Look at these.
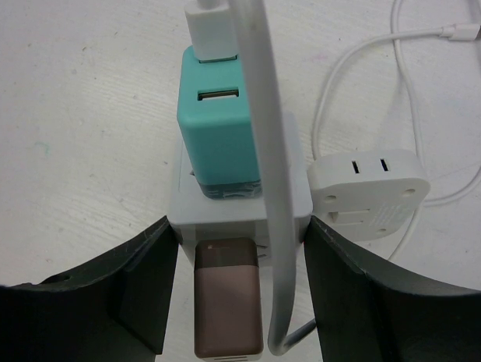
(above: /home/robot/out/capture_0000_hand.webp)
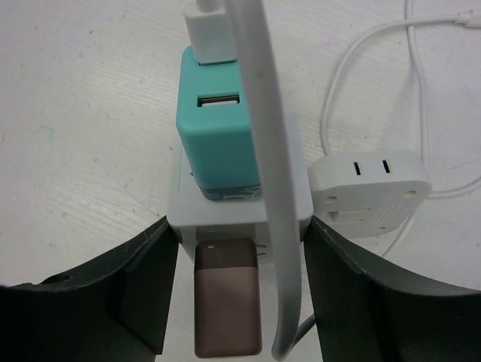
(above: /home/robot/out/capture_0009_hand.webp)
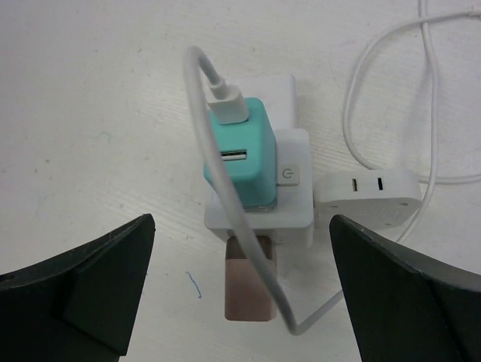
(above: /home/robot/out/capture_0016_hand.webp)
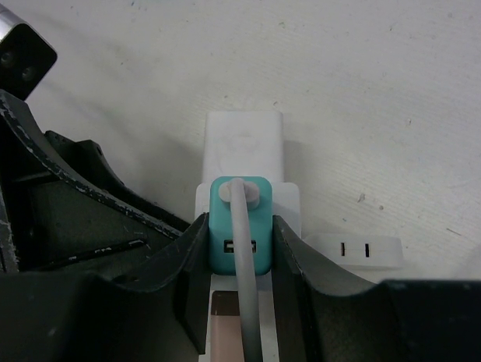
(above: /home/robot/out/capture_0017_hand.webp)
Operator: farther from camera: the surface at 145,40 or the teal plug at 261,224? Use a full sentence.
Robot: Between the surface at 145,40 and the teal plug at 261,224, the one lying at greater depth is the surface at 145,40.
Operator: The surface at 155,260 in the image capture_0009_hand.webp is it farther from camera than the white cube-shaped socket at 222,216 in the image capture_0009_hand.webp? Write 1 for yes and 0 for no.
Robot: 0
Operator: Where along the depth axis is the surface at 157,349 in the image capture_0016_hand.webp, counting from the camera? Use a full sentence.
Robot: Along the camera's viewing axis, the surface at 157,349 in the image capture_0016_hand.webp is 25.7 centimetres out.
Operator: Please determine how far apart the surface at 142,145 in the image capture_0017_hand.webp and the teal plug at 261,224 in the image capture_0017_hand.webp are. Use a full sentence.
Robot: The 3D distance between the surface at 142,145 in the image capture_0017_hand.webp and the teal plug at 261,224 in the image capture_0017_hand.webp comes to 19.0 centimetres.
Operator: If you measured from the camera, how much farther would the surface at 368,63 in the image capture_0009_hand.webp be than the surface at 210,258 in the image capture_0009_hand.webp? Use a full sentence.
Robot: The offset in depth of the surface at 368,63 in the image capture_0009_hand.webp relative to the surface at 210,258 in the image capture_0009_hand.webp is 7.5 centimetres.
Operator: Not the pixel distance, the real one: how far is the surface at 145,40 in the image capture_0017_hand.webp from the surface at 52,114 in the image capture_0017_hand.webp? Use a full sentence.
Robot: The actual distance between the surface at 145,40 in the image capture_0017_hand.webp and the surface at 52,114 in the image capture_0017_hand.webp is close to 12.4 centimetres.
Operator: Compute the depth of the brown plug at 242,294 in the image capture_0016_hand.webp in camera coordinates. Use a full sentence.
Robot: The distance from the camera to the brown plug at 242,294 in the image capture_0016_hand.webp is 16.2 centimetres.
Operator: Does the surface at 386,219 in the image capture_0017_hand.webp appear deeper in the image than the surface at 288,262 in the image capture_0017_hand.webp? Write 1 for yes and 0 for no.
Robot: 1
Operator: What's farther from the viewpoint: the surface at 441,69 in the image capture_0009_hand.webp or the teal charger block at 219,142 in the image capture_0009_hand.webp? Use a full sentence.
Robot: Between the surface at 441,69 in the image capture_0009_hand.webp and the teal charger block at 219,142 in the image capture_0009_hand.webp, the object deeper in the scene is the surface at 441,69 in the image capture_0009_hand.webp.
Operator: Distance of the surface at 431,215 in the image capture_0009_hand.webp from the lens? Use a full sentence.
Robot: The distance from the camera to the surface at 431,215 in the image capture_0009_hand.webp is 20.4 centimetres.
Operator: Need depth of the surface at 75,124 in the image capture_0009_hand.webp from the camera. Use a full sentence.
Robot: The depth of the surface at 75,124 in the image capture_0009_hand.webp is 22.9 centimetres.
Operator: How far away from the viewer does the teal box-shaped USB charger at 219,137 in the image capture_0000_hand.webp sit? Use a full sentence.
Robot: The teal box-shaped USB charger at 219,137 in the image capture_0000_hand.webp lies at roughly 10.0 centimetres from the camera.
